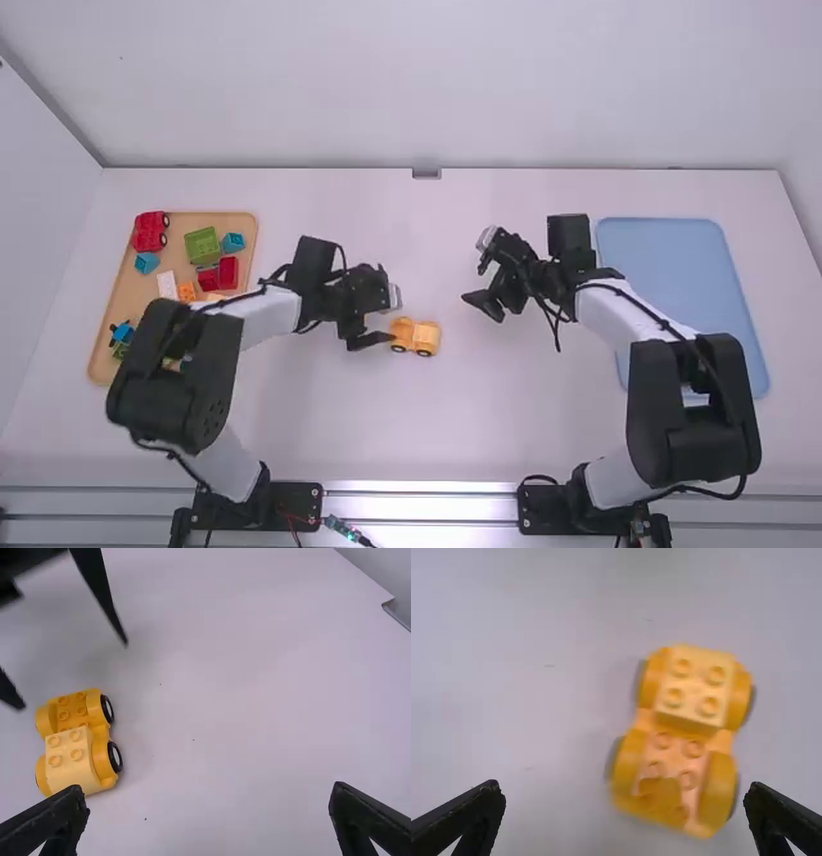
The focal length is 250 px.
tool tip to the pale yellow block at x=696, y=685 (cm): 6.2
